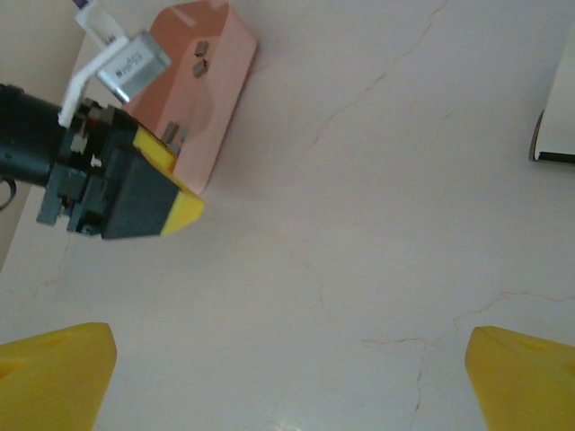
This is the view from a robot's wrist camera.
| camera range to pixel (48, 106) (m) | 0.223 |
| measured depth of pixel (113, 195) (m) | 0.219 |
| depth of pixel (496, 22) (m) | 0.217 |
